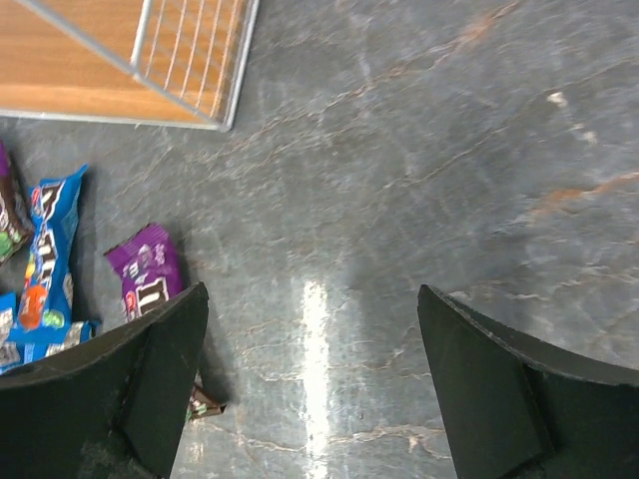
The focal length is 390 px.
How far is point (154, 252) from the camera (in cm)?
24.8
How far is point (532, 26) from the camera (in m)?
0.196
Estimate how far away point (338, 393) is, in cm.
21.5
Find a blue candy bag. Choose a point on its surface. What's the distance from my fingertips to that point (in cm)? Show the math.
Where the fingertips would meet: pixel (312, 295), depth ≈ 14.9 cm
Blue candy bag: pixel (43, 319), depth ≈ 27.0 cm
Ahead = object depth − fingertip depth = 27.0 − 14.9 = 12.1 cm
Right of the fingertips ≈ -19.0 cm
Down from the fingertips ≈ 3.5 cm
Straight-line distance = √(ahead² + right² + down²) = √(12.1² + (-19.0)² + 3.5²) = 22.8 cm
